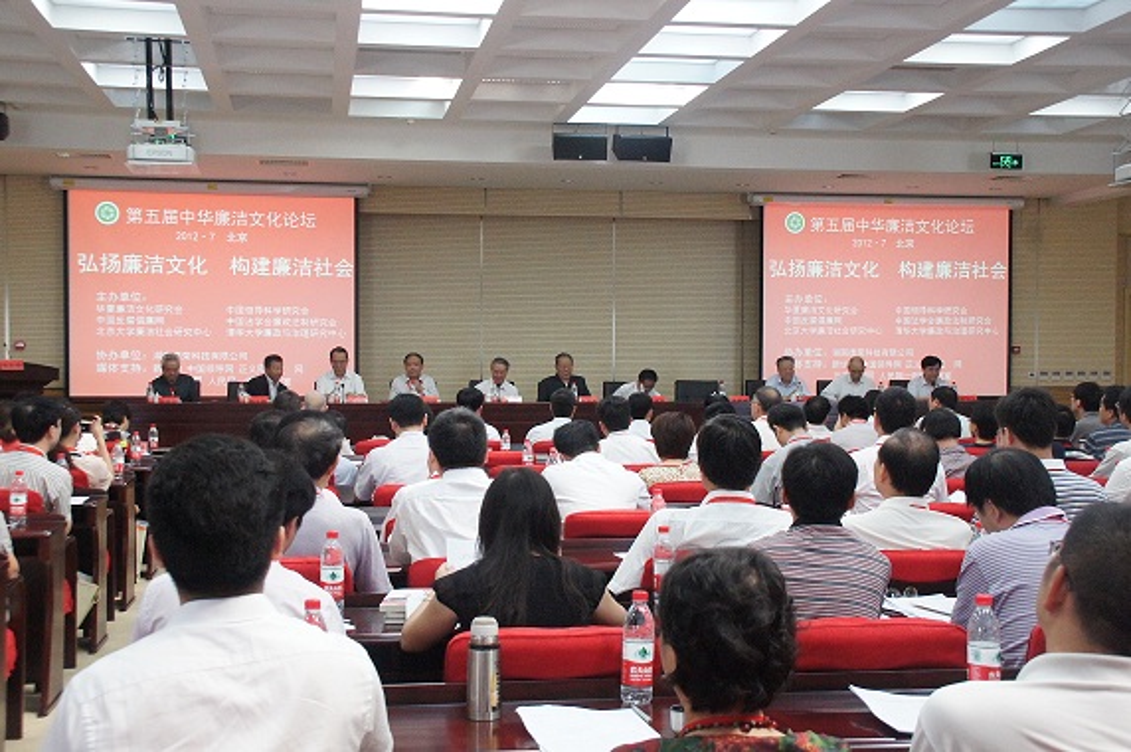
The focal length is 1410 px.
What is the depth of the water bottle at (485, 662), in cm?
276.0
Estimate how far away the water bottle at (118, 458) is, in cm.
835.0
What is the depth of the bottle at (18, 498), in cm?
575.0
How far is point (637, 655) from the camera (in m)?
2.907
